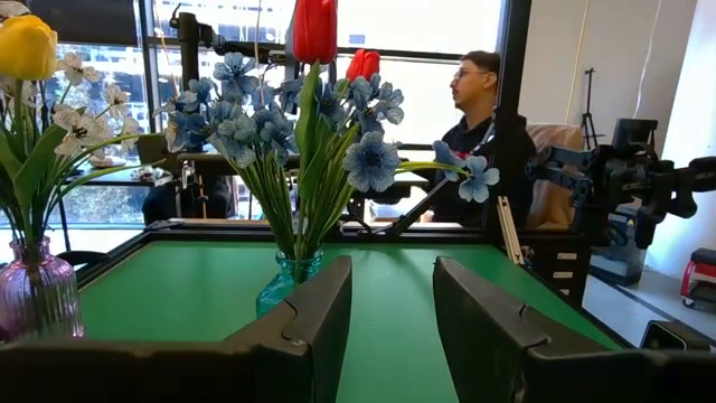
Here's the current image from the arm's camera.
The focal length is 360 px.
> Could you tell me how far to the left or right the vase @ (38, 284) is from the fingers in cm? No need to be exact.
31 cm left, approximately.
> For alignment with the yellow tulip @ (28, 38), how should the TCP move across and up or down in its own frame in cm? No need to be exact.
The offset is 26 cm left and 8 cm up.
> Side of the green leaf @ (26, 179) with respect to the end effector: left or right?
Left, judging by the image.
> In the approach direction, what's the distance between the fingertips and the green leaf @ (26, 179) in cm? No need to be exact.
Looks like 19 cm.
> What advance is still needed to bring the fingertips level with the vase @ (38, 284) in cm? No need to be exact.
That'd be 19 cm.
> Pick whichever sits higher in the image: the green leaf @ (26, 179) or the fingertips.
In the image, the green leaf @ (26, 179) appears higher than the fingertips.
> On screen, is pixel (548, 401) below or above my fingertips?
In the photo, pixel (548, 401) is below the fingertips.
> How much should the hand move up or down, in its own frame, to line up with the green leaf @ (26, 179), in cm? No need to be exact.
In the end effector's frame, the vertical correction needed to align with the green leaf @ (26, 179) is 3 cm down.
